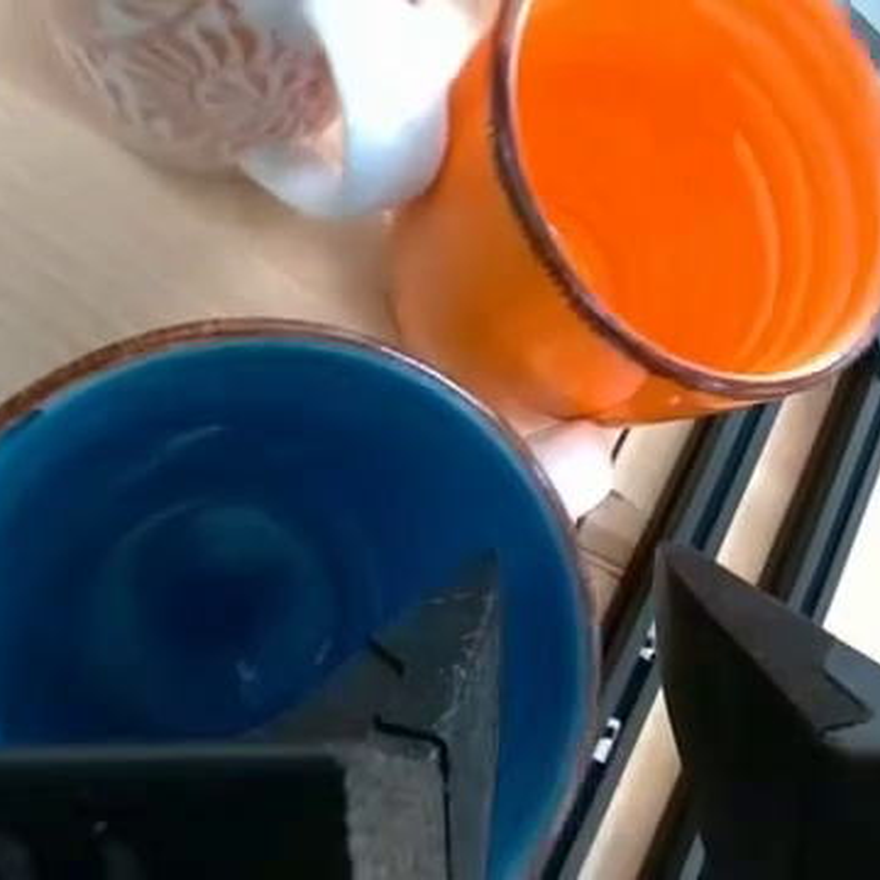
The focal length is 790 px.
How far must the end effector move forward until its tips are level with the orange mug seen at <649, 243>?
11.7 cm
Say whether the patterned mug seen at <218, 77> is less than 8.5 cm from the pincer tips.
no
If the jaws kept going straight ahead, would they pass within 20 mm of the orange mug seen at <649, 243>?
no
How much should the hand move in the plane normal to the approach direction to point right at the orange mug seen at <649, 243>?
2.5 cm to the right, 3.2 cm up
